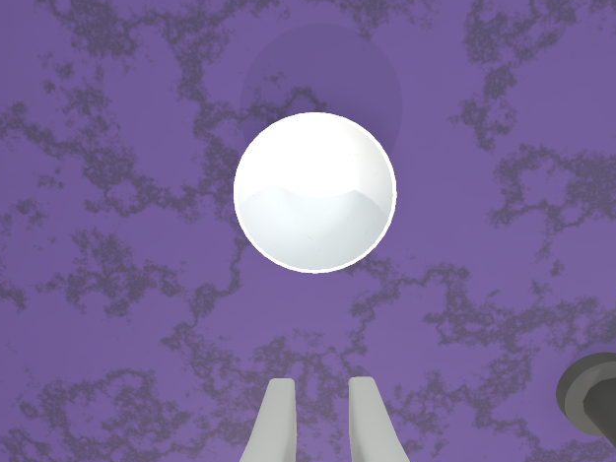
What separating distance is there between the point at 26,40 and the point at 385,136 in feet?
1.081

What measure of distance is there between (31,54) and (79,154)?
0.303 ft

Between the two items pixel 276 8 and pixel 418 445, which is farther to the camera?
pixel 418 445

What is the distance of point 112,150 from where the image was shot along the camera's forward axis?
40.3 centimetres

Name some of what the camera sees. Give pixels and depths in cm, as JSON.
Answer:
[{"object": "bowl", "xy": [314, 192], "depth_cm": 40.6}]

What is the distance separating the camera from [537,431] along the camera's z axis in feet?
1.560

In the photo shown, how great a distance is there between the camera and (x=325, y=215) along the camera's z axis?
411mm

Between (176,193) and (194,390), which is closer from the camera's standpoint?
(176,193)

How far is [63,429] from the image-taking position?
19.17 inches

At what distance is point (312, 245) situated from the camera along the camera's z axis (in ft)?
1.335

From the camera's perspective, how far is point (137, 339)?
1.493 ft

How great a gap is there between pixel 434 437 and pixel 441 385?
6.7 cm

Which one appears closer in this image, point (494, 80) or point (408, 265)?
point (494, 80)

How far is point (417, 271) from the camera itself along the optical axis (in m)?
0.429

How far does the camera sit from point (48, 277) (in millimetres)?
438

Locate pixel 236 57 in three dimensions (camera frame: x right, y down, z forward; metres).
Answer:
(-0.063, -0.153, 0.380)

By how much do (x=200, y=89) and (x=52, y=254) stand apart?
0.735ft

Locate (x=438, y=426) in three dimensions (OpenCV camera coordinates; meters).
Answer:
(0.144, 0.216, 0.476)
